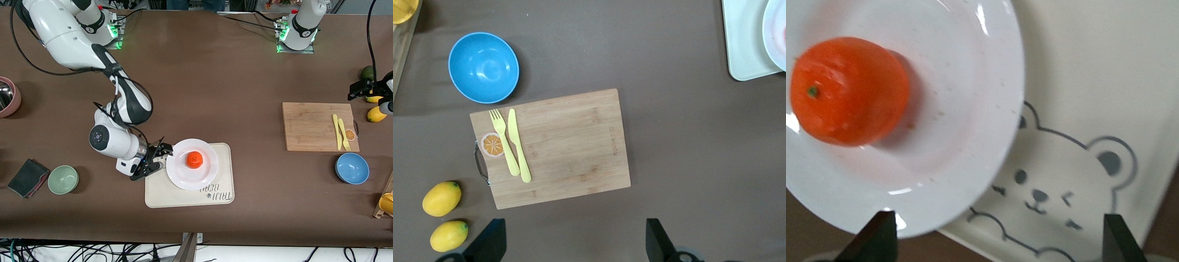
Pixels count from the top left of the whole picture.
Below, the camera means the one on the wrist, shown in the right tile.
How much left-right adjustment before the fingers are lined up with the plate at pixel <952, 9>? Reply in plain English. It's 4.0 cm left.
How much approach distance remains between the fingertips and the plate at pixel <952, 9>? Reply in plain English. The plate at pixel <952, 9>: 9.5 cm.
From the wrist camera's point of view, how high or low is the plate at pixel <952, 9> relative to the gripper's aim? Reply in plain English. Offset is 10.8 cm up.
